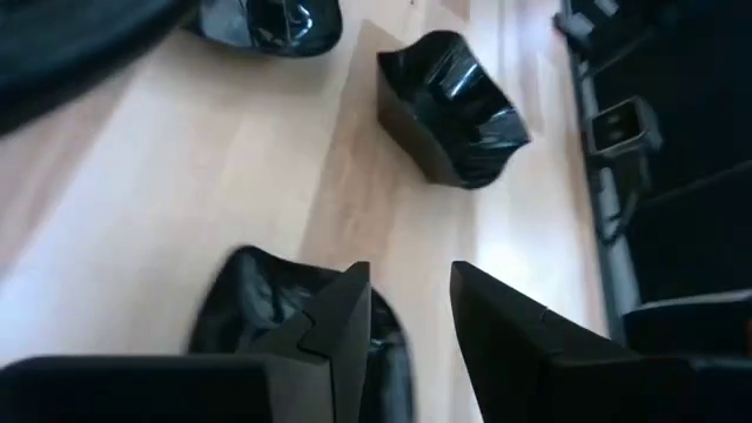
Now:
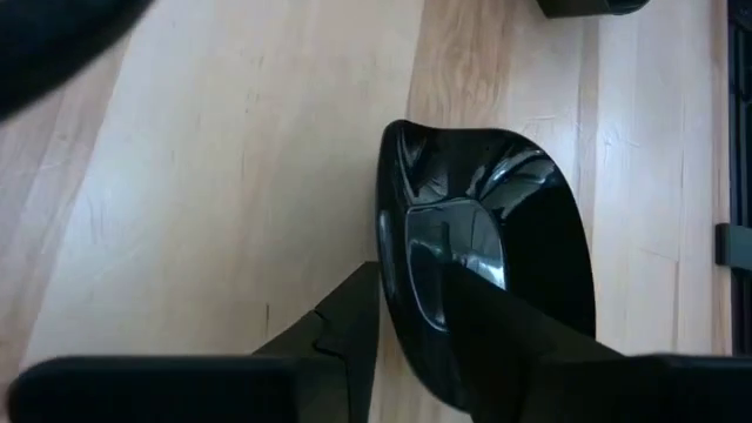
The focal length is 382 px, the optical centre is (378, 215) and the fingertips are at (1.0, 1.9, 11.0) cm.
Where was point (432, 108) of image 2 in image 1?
[323, 258]
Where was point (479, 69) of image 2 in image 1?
[368, 226]
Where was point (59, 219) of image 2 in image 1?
out of view
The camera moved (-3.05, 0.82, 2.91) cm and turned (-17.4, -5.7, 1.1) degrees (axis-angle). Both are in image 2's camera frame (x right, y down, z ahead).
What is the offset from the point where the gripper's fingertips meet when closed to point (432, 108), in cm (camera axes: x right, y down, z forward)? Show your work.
In image 1: (323, 258)
Lens distortion: small
Without the rotation = (323, 258) rotated by (17.4, 5.7, -1.1) degrees = (361, 142)
Parallax in x = 361 - 432 = -71 px
Pixels from centre = 361 - 378 = -17 px
Depth = (focal length * move right - pixels from centre * move ahead) / parallax = (382 * (-3.05) - (-17) * 2.91) / (-71) = (-1165.1 - (-49.47)) / (-71) = -1115.63 / (-71) = 15.7 cm
Right of the camera = (x - centre x) * depth / focal length = (432 - 378) * 15.7 / 382 = 2.2 cm
Down from the camera = (y - centre y) * depth / focal length = (108 - 215) * 15.7 / 382 = -4.4 cm
From the fingertips = (right, down, depth) - fingertips = (2.2, -4.4, 15.7) - (1.0, 1.9, 11.0) = (1.2, -6.3, 4.7) cm
Between the fingers? no
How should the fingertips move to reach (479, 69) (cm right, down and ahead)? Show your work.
In image 1: (368, 226)
Lens distortion: small
Without the rotation = (368, 226) rotated by (17.4, 5.7, -1.1) degrees = (406, 107)
Parallax in x = 406 - 479 = -73 px
Pixels from centre = 406 - 378 = 28 px
Depth = (focal length * move right - pixels from centre * move ahead) / parallax = (382 * (-3.05) - 28 * 2.91) / (-73) = (-1165.1 - 81.48) / (-73) = -1246.58 / (-73) = 17.1 cm
Right of the camera = (x - centre x) * depth / focal length = (479 - 378) * 17.1 / 382 = 4.5 cm
Down from the camera = (y - centre y) * depth / focal length = (69 - 215) * 17.1 / 382 = -6.5 cm
From the fingertips = (right, down, depth) - fingertips = (4.5, -6.5, 17.1) - (1.0, 1.9, 11.0) = (3.5, -8.4, 6.1) cm
Between the fingers? no
